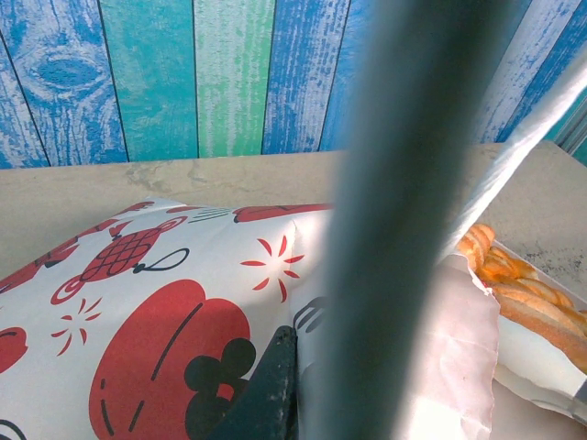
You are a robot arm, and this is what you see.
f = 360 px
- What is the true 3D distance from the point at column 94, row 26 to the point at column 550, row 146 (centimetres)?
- 79.6 cm.
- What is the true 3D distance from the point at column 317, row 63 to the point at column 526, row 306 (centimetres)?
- 38.0 cm.
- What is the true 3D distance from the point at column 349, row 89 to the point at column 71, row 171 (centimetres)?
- 39.3 cm.
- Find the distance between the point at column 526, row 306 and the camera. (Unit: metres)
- 0.339 m.
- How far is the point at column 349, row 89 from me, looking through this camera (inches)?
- 20.6 in.
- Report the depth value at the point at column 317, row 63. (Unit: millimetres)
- 484 mm.
